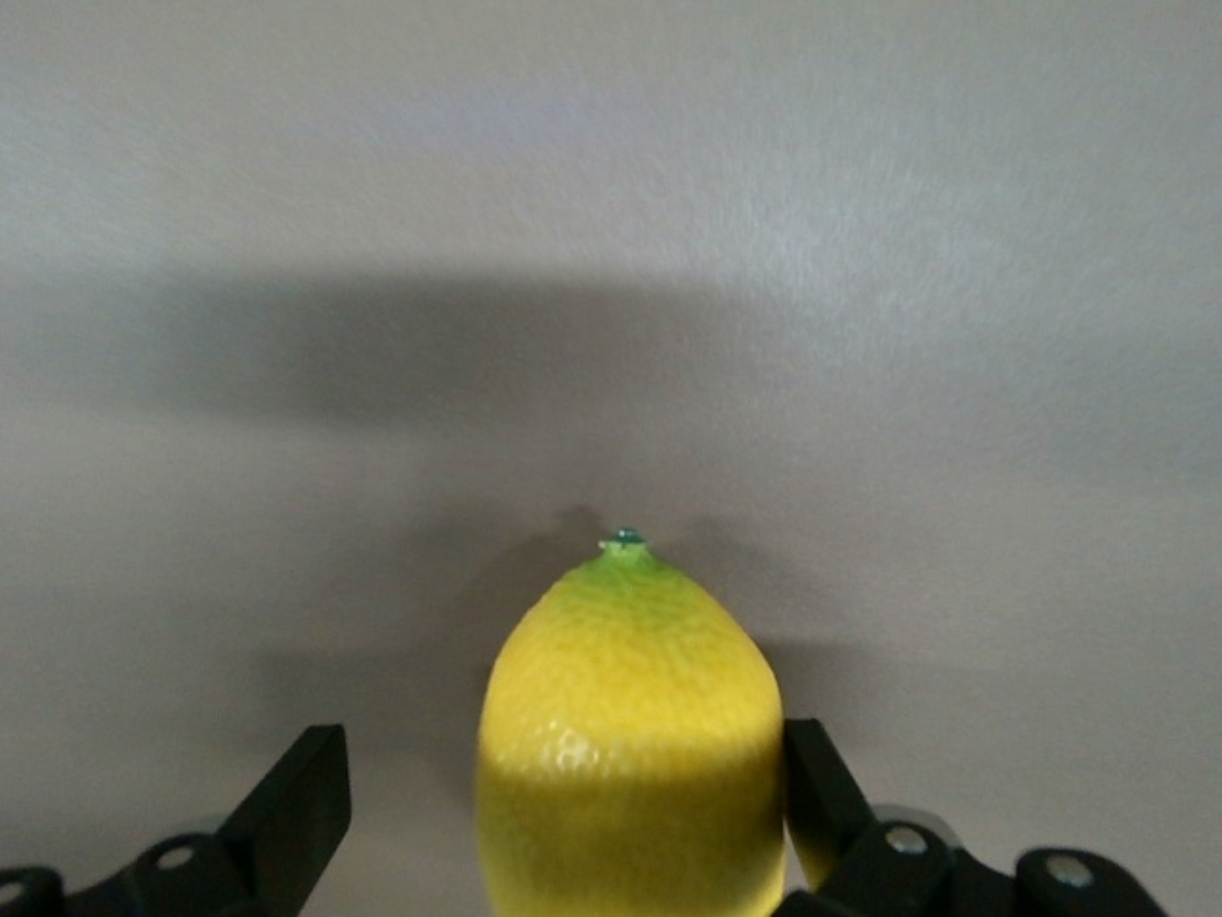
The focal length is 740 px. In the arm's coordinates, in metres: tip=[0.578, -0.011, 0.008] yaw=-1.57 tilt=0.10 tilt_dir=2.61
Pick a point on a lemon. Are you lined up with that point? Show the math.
Lemon: pixel (631, 747)
Going straight down, the gripper lands at: (566, 730)
Gap right in the image ≈ 0.015 m
Gap up in the image ≈ 0.022 m (as if seen from straight overhead; perspective puts the point's pixel below the landing spot)
Image right, in the arm's axes = (cos(yaw), sin(yaw)) = (cos(-1.57), sin(-1.57)) = (0.001, -1.000)
Image up, in the arm's axes = (-sin(yaw), cos(yaw)) = (1.000, 0.001)
Move = gap right · image right + gap up · image up = 0.015 · (0.001, -1.000) + 0.022 · (1.000, 0.001) = (0.022, -0.015) m
Target = tip + move = (0.578, -0.011) + (0.022, -0.015) = (0.600, -0.026) m
Distance to move = √(0.022² + (-0.015)²) = 0.027 m
Lined up (within 0.02 m)? 0.027 ≥ 0.02, so no
